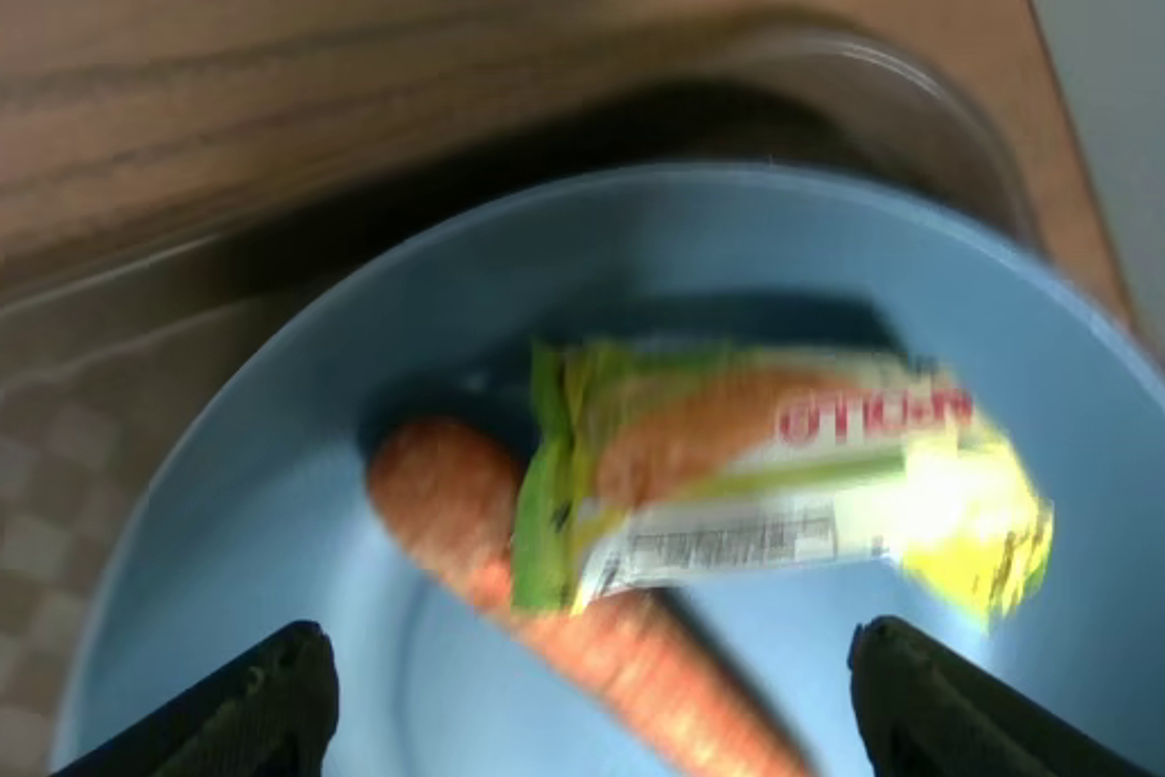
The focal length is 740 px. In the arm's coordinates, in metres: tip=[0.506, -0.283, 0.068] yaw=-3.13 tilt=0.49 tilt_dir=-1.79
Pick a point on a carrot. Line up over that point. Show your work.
Carrot: at (443, 479)
Spot straight below the gripper: (558, 595)
Error right in the image ≈ -0.021 m
Error up in the image ≈ 0.019 m
Image right, in the arm's axes = (cos(yaw), sin(yaw)) = (cos(-3.13), sin(-3.13)) = (-1.000, -0.012)
Image up, in the arm's axes = (-sin(yaw), cos(yaw)) = (0.012, -1.000)
Move = error right × image right + error up × image up = -0.021 × (-1.000, -0.012) + 0.019 × (0.012, -1.000) = (0.021, -0.019) m
Goal = tip + move = (0.506, -0.283) + (0.021, -0.019) = (0.527, -0.302) m
Length of the move = √(0.021² + (-0.019)²) = 0.028 m
Lined up before the move (within 0.02 m)? 0.028 ≥ 0.02, so no
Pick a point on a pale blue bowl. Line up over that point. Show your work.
Pale blue bowl: at (750, 251)
Spot straight below the gripper: (558, 595)
Error right in the image ≈ 0.036 m
Error up in the image ≈ 0.063 m
Image right, in the arm's axes = (cos(yaw), sin(yaw)) = (cos(-3.13), sin(-3.13)) = (-1.000, -0.012)
Image up, in the arm's axes = (-sin(yaw), cos(yaw)) = (0.012, -1.000)
Move = error right × image right + error up × image up = 0.036 × (-1.000, -0.012) + 0.063 × (0.012, -1.000) = (-0.035, -0.063) m
Goal = tip + move = (0.506, -0.283) + (-0.035, -0.063) = (0.471, -0.346) m
Length of the move = √((-0.035)² + (-0.063)²) = 0.072 m
Lined up before the move (within 0.02 m)? 0.072 ≥ 0.02, so no
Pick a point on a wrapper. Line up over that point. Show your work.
Wrapper: at (734, 457)
Spot straight below the gripper: (558, 595)
Error right in the image ≈ 0.028 m
Error up in the image ≈ 0.025 m
Image right, in the arm's axes = (cos(yaw), sin(yaw)) = (cos(-3.13), sin(-3.13)) = (-1.000, -0.012)
Image up, in the arm's axes = (-sin(yaw), cos(yaw)) = (0.012, -1.000)
Move = error right × image right + error up × image up = 0.028 × (-1.000, -0.012) + 0.025 × (0.012, -1.000) = (-0.028, -0.025) m
Goal = tip + move = (0.506, -0.283) + (-0.028, -0.025) = (0.478, -0.308) m
Length of the move = √((-0.028)² + (-0.025)²) = 0.038 m
Lined up before the move (within 0.02 m)? 0.038 ≥ 0.02, so no
